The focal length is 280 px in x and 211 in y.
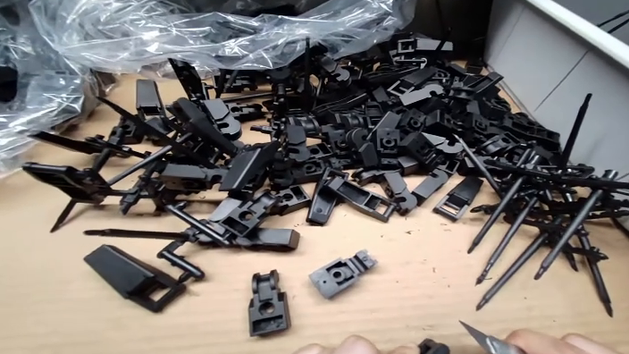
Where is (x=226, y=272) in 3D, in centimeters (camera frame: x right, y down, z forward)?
(-5.4, 8.0, 19.4)

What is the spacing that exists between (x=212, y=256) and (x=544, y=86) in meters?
0.348

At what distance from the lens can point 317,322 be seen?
16.9 cm

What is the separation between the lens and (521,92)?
0.278m

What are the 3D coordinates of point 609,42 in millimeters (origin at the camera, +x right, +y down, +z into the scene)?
(198, -120, 160)

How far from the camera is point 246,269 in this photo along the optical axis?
19.4 cm

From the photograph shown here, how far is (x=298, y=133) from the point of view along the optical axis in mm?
196

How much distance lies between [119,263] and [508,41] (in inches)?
17.50

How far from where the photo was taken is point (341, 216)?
0.212 metres

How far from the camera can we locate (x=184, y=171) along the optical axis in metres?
0.193

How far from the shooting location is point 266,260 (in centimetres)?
19.8

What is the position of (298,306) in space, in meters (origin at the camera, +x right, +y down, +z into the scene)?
(-0.008, 0.101, 0.176)

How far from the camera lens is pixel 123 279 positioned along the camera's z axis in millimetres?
179

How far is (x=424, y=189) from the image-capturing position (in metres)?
0.198

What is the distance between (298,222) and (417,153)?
0.112 m
